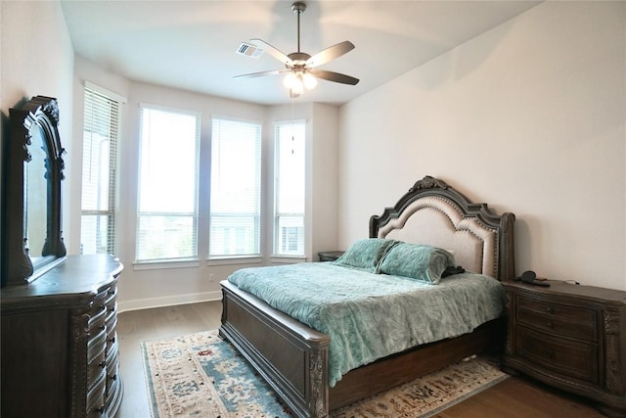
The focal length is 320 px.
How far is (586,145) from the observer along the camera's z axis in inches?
103

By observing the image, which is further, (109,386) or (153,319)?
(153,319)

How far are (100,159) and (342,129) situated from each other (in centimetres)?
360

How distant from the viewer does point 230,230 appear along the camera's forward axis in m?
5.26

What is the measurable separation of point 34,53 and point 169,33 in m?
1.40

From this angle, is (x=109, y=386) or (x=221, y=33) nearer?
(x=109, y=386)

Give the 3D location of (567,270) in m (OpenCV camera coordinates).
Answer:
(2.16, 0.52, 2.71)

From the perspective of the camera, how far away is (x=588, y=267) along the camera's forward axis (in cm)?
259

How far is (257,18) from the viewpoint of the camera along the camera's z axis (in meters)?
3.04

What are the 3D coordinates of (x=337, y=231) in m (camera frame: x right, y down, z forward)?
(0.43, 0.39, 5.52)

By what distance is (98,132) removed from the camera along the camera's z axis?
13.4ft

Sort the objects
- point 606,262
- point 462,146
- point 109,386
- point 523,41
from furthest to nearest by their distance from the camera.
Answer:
point 462,146
point 523,41
point 606,262
point 109,386

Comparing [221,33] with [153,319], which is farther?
[153,319]

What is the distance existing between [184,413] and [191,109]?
4.20m

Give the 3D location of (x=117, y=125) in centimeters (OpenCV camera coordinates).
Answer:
(-267, -114, 438)

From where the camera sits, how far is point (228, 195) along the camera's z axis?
17.2 ft

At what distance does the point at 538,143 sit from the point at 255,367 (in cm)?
318

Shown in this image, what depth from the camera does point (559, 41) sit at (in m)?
2.78

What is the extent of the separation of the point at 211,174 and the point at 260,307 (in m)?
3.11

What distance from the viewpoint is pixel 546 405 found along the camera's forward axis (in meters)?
2.22

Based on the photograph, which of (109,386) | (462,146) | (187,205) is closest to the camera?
(109,386)

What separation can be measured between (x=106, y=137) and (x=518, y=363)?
515cm

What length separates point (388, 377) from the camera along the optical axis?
225 centimetres
